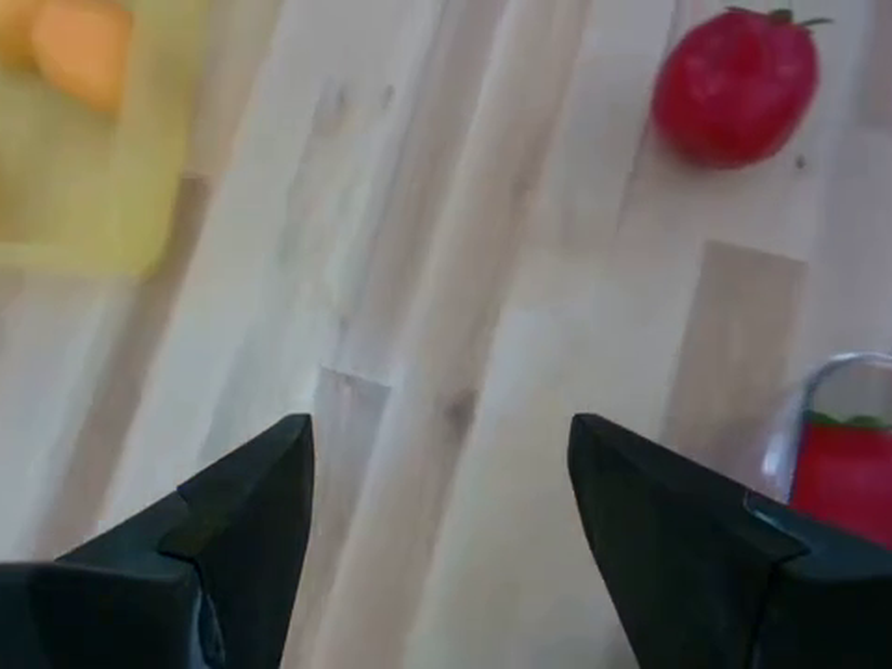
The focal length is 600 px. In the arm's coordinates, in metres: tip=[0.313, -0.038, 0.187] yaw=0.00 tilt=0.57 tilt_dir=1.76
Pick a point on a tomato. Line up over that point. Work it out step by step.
Tomato: pixel (876, 487)
Going straight down, the gripper lands at: (456, 461)
Gap right in the picture ≈ 0.149 m
Gap up in the picture ≈ -0.011 m
Picture right, in the arm's axes = (cos(yaw), sin(yaw)) = (cos(0.00), sin(0.00)) = (1.000, 0.000)
Picture up, in the arm's axes = (-sin(yaw), cos(yaw)) = (0.000, 1.000)
Move = gap right · picture right + gap up · picture up = 0.149 · (1.000, 0.000) + (-0.011) · (0.000, 1.000) = (0.149, -0.011) m
Goal = tip + move = (0.313, -0.038) + (0.149, -0.011) = (0.462, -0.049) m
Distance to move = √(0.149² + (-0.011)²) = 0.149 m
Lined up before the move (within 0.02 m)? 0.149 ≥ 0.02, so no
